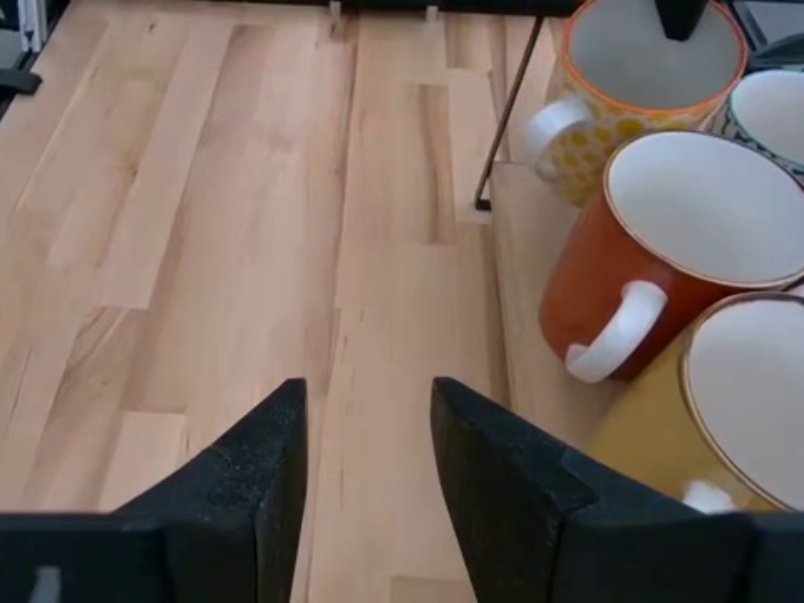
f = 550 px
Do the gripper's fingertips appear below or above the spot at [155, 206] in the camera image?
below
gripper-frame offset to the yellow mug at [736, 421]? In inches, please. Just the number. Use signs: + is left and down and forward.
[-5.5, +2.1, +2.9]
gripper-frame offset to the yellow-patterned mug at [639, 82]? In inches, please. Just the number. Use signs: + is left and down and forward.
[-6.7, -2.6, +9.5]
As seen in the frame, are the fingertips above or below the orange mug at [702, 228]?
below
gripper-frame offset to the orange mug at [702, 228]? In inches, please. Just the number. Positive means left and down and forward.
[-6.2, -0.2, +5.5]
